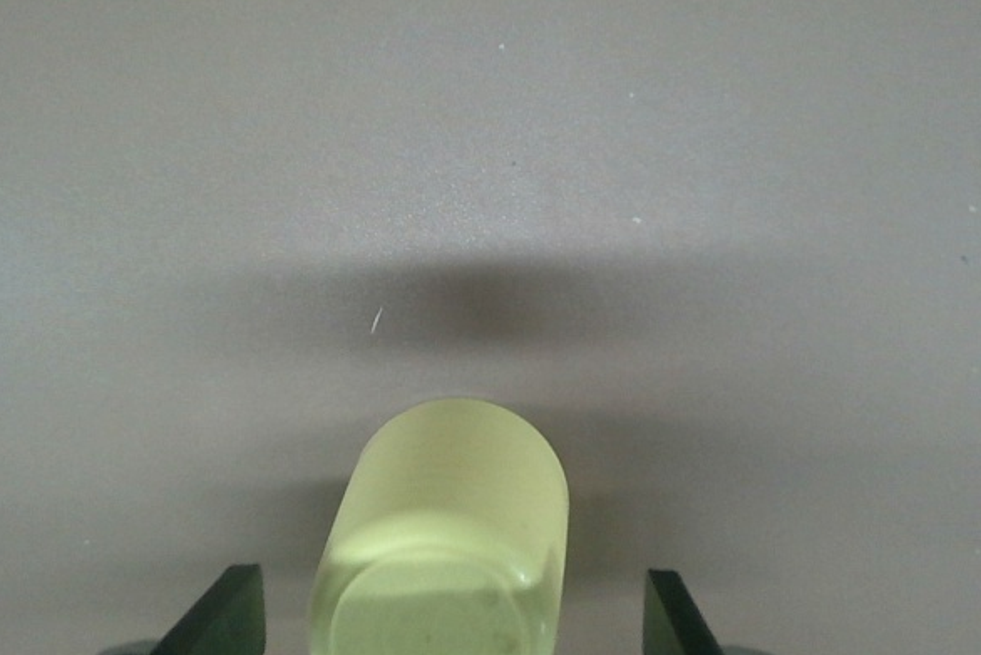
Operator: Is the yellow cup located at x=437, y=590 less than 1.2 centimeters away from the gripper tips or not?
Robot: no
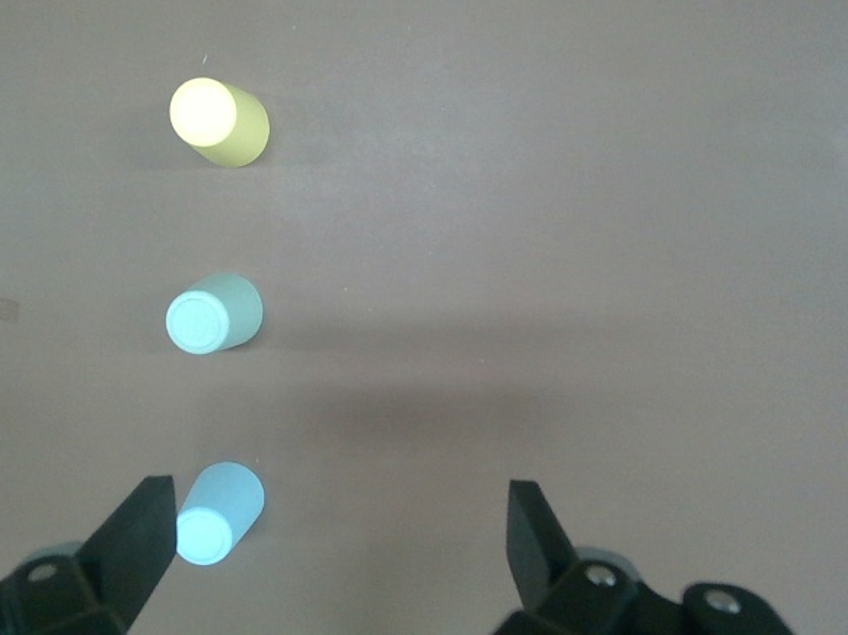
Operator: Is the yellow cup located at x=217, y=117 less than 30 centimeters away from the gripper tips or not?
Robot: no
